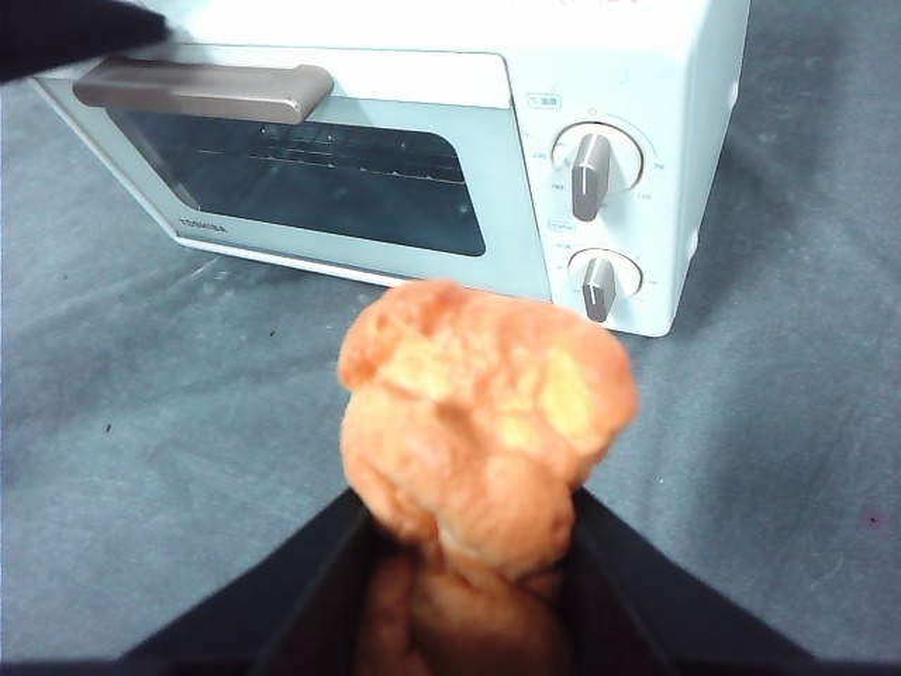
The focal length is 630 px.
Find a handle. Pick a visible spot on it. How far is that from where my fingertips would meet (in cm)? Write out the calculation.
Where the fingertips would meet: at (466, 488), depth ≈ 12.3 cm
Handle: at (232, 92), depth ≈ 26.9 cm
Ahead = object depth − fingertip depth = 26.9 − 12.3 = 14.6 cm
Right of the fingertips ≈ -9.7 cm
Down from the fingertips ≈ -13.3 cm
Straight-line distance = √(ahead² + right² + down²) = √(14.6² + (-9.7)² + (-13.3)²) = 22.0 cm
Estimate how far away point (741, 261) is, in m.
0.40
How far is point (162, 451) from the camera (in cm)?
41.0
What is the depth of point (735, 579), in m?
0.30
